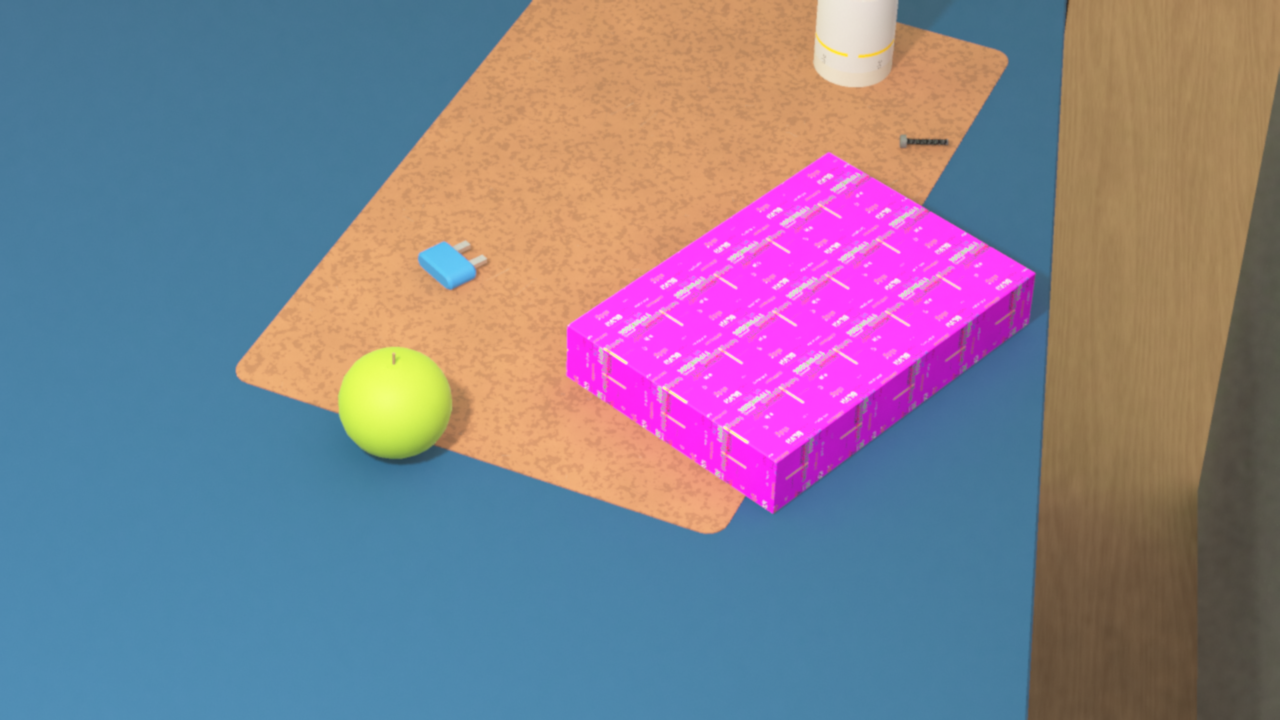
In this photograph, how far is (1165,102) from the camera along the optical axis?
4.011 m

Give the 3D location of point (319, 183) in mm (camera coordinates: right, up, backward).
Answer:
(-261, 144, -2681)

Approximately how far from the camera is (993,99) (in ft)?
9.150

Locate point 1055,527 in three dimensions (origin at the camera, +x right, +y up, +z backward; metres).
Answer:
(0.436, -0.176, -3.455)

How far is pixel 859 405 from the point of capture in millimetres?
2425

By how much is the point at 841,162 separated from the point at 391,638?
0.586m

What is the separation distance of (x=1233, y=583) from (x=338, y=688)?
1.096m

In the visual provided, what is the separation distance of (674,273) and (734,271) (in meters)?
0.046

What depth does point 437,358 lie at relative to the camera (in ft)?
8.280

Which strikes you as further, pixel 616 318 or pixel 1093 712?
pixel 1093 712

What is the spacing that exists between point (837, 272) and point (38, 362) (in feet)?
2.017

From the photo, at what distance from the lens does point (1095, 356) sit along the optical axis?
365.9cm

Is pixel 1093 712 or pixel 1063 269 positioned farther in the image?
pixel 1063 269

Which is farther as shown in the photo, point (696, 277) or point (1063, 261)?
point (1063, 261)

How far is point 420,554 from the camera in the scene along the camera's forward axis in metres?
2.368

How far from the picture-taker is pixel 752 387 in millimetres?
2430

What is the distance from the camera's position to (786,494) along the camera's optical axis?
7.897ft
